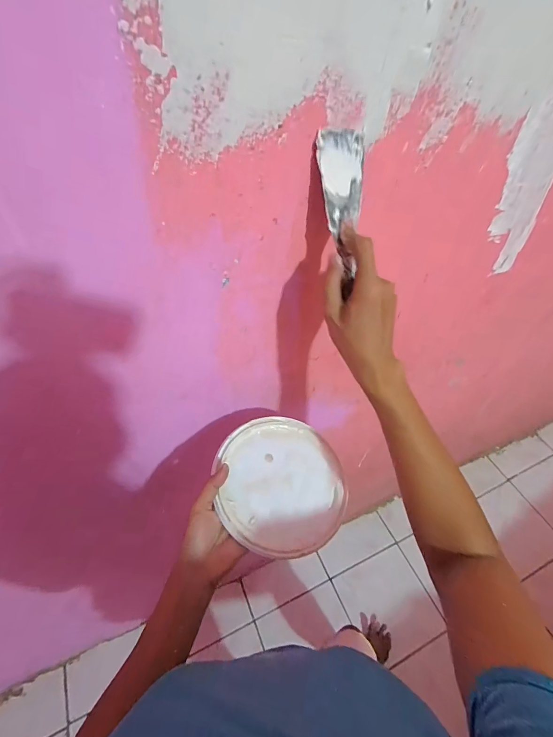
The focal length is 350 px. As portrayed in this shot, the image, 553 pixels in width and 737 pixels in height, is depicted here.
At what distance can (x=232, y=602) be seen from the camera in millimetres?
1261

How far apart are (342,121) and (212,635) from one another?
1463mm

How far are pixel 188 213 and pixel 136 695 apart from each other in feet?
1.528

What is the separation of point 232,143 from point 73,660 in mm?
1588

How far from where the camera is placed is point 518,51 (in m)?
0.333

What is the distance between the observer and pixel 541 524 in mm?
1398

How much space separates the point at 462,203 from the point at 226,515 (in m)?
0.486

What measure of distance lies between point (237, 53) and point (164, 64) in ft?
0.172

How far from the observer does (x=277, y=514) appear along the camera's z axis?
17.19 inches

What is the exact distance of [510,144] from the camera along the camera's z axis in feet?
1.348

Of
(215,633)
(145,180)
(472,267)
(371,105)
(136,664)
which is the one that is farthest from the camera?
(215,633)

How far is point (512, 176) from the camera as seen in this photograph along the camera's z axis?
1.469 feet

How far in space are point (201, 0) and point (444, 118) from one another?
252 mm

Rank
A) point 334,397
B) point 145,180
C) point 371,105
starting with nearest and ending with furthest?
point 145,180
point 371,105
point 334,397

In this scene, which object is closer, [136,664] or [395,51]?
[395,51]

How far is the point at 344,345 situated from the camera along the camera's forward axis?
13.55 inches

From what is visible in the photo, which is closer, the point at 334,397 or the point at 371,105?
the point at 371,105

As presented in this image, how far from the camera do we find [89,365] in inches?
16.17

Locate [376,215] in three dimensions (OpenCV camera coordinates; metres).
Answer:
(0.113, -0.172, 0.397)

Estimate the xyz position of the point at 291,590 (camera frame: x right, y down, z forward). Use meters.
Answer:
(0.055, 0.802, 1.269)

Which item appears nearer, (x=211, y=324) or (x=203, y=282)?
(x=203, y=282)

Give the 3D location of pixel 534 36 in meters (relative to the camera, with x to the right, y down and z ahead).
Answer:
(0.241, -0.309, 0.328)

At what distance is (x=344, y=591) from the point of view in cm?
130.3
